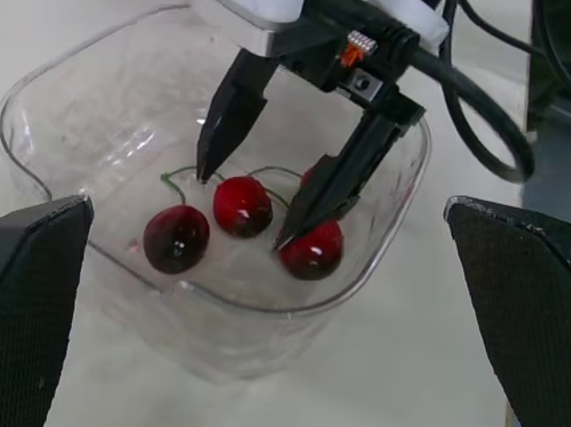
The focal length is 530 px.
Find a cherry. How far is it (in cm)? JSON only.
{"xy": [241, 200], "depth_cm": 24.9}
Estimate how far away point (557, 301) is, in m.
0.070
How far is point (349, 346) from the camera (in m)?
0.236
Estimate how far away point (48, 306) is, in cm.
7.8
